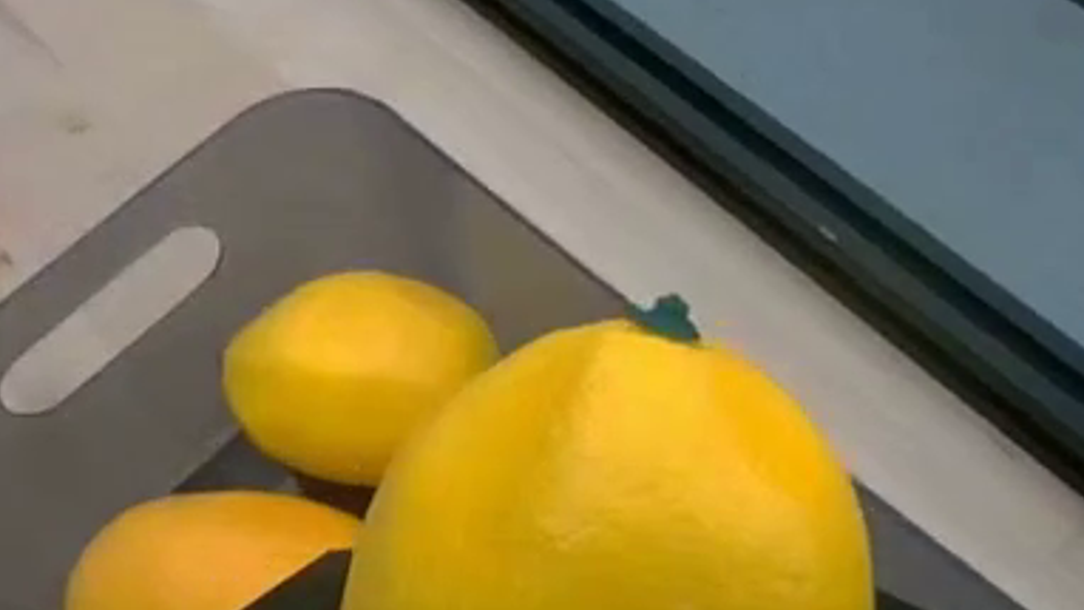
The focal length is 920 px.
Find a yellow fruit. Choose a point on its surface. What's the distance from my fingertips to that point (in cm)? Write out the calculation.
Where the fingertips would meet: pixel (580, 591), depth ≈ 10.9 cm
Yellow fruit: pixel (353, 358), depth ≈ 19.8 cm
Ahead = object depth − fingertip depth = 19.8 − 10.9 = 8.9 cm
Right of the fingertips ≈ -4.0 cm
Down from the fingertips ≈ -3.5 cm
Straight-line distance = √(ahead² + right² + down²) = √(8.9² + (-4.0)² + (-3.5)²) = 10.4 cm
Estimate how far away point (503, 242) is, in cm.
21.1
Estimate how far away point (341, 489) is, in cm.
23.4
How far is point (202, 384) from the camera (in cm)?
22.7
